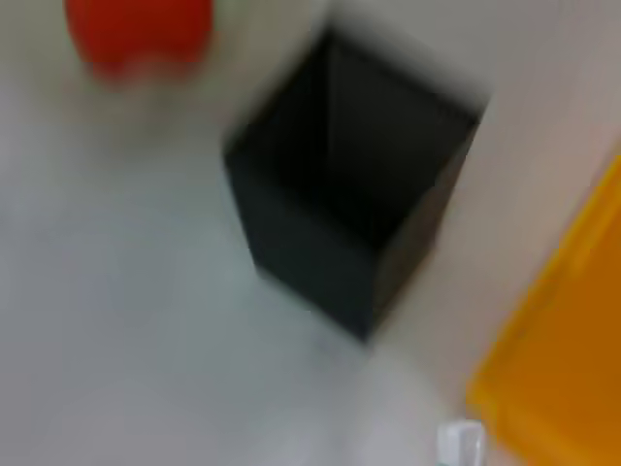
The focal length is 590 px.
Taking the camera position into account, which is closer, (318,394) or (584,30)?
(318,394)

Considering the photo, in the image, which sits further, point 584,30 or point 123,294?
point 584,30

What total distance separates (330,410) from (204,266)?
0.306ft

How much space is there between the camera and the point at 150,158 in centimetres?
31.3

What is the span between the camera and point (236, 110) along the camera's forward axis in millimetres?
321

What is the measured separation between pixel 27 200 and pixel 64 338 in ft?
0.250

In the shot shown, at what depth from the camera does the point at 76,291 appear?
0.291 m

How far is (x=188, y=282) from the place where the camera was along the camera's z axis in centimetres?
29.2

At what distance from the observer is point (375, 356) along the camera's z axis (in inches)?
10.84

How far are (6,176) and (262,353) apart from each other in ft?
0.538

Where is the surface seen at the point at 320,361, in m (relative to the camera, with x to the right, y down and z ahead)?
(0.002, 0.059, 0.275)

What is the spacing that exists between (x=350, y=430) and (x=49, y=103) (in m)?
0.233

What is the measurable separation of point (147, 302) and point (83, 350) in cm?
3.6

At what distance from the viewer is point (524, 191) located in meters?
0.305

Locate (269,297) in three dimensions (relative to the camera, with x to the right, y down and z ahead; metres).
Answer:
(-0.023, 0.031, 0.286)

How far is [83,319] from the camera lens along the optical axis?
286 millimetres

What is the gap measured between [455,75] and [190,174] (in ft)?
0.508

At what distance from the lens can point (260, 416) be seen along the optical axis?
0.871 ft

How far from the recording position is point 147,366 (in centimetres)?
27.7

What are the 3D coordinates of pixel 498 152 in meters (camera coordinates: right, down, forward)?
(0.096, -0.043, 0.312)
